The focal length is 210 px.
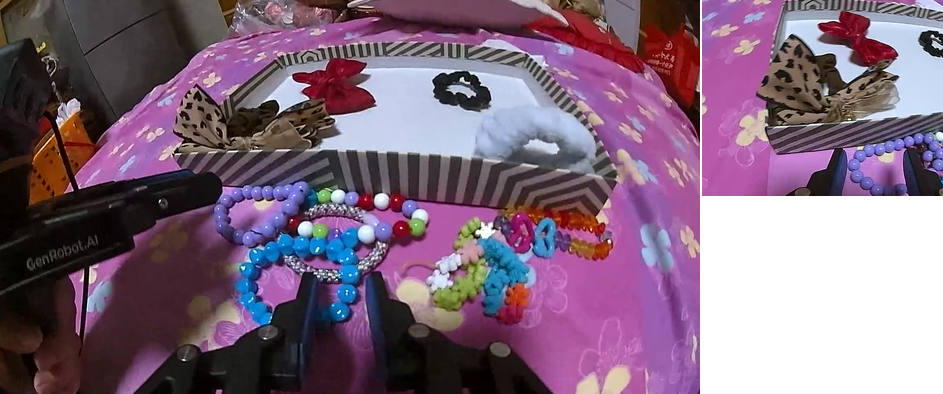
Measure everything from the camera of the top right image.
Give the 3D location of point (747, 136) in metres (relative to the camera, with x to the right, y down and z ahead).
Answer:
(-0.067, 0.032, 0.171)

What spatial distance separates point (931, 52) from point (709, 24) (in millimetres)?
372

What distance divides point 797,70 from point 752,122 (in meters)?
0.075

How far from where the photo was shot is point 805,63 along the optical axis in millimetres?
144

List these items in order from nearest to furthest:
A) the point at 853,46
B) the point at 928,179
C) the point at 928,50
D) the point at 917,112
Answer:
the point at 928,179, the point at 917,112, the point at 853,46, the point at 928,50

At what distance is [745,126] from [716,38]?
0.182 m

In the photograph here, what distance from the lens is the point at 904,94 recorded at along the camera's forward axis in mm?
208

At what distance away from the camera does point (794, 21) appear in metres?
0.304

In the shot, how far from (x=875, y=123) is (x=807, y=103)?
51 millimetres

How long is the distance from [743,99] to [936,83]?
0.221 meters

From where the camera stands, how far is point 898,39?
11.26 inches

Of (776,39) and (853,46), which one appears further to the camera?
(853,46)

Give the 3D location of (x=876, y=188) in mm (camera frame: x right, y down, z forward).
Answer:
(37, 67, 136)

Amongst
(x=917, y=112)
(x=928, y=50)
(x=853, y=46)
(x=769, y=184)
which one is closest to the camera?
(x=769, y=184)

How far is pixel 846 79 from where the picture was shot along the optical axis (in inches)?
8.65

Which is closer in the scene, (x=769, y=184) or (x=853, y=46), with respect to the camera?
(x=769, y=184)

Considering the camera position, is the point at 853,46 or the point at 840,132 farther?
the point at 853,46

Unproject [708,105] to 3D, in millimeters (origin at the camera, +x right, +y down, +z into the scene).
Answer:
(-122, 7, 194)

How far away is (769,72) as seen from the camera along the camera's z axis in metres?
0.132

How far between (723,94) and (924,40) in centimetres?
28.2

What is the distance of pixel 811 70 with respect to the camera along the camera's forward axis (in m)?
0.150

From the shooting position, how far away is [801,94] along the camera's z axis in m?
0.143

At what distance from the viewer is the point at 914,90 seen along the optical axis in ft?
0.698
